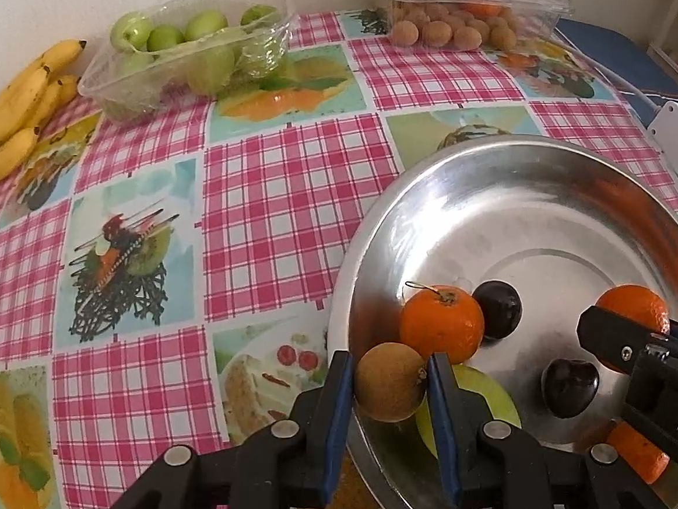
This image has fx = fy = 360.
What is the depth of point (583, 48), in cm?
32.2
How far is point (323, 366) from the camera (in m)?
0.161
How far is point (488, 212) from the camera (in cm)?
19.8
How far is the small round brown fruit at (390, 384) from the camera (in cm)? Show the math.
Real size ≈ 2.6 cm
Endpoints: (390, 342), (390, 422)
Size in the image = 422 - 342 = 80 px
Distance = focal length * real size / size in the image = 360 * 2.6 / 80 = 11.7 cm
